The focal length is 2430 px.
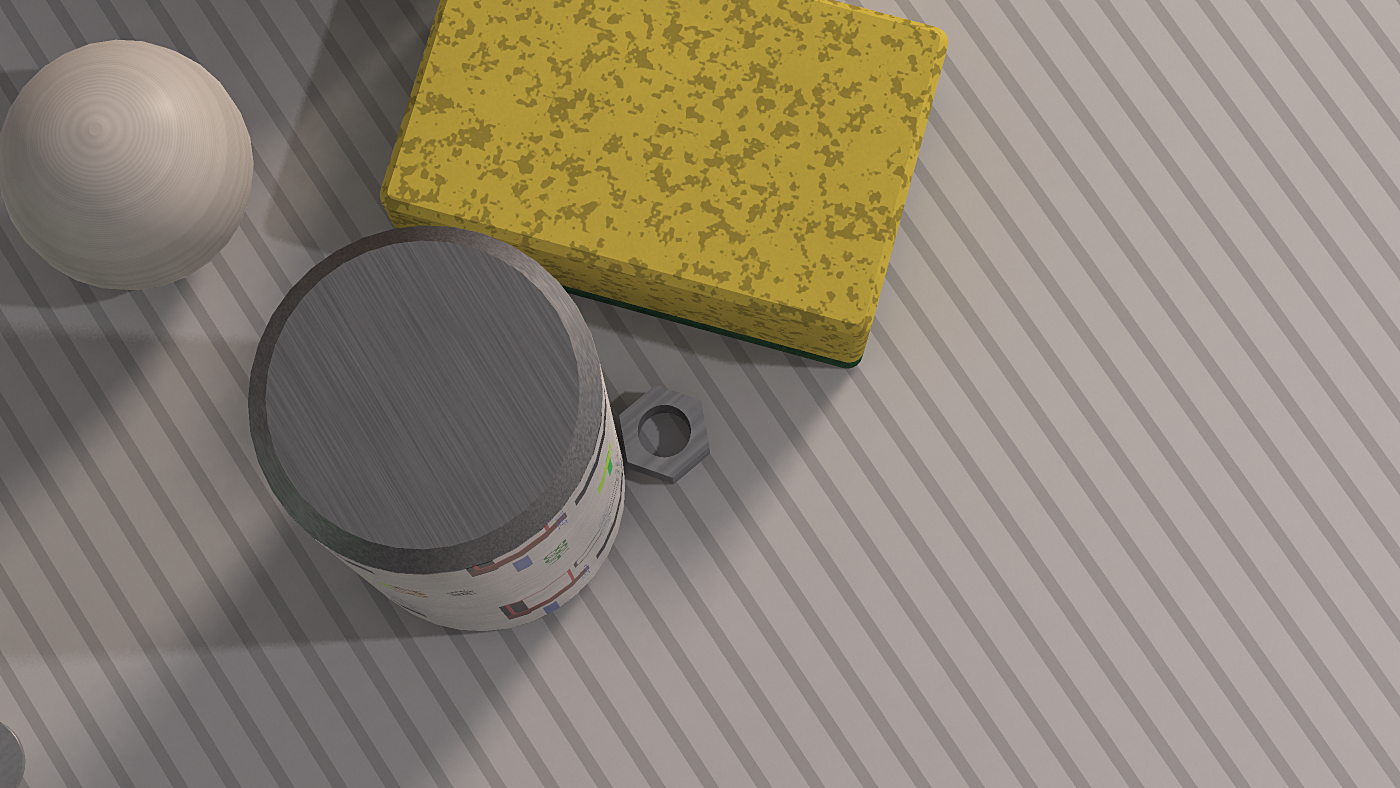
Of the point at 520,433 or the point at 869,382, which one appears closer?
the point at 520,433

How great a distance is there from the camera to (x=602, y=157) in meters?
0.541

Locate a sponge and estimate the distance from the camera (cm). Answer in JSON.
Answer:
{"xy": [678, 154], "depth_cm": 54.1}

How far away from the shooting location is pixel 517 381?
44.8 cm

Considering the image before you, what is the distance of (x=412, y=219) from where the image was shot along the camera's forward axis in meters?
0.545

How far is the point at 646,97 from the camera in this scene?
543 mm

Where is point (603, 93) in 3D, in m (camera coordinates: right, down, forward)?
(-0.022, -0.067, 0.544)

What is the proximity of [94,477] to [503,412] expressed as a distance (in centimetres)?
16.2

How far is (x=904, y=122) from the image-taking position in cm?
54.2

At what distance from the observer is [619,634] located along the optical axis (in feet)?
1.840

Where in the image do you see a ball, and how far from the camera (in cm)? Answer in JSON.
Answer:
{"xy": [125, 165], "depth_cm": 52.6}

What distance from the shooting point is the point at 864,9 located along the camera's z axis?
1.800ft

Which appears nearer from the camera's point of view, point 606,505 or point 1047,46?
point 606,505

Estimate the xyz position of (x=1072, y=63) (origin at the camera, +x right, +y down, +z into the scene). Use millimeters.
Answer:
(90, -80, 586)

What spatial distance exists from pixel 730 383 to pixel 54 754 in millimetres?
178

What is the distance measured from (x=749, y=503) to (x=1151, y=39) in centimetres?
15.0

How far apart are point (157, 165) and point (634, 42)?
10.9 centimetres

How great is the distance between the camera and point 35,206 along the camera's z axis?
532 mm

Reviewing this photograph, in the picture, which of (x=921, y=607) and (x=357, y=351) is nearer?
(x=357, y=351)
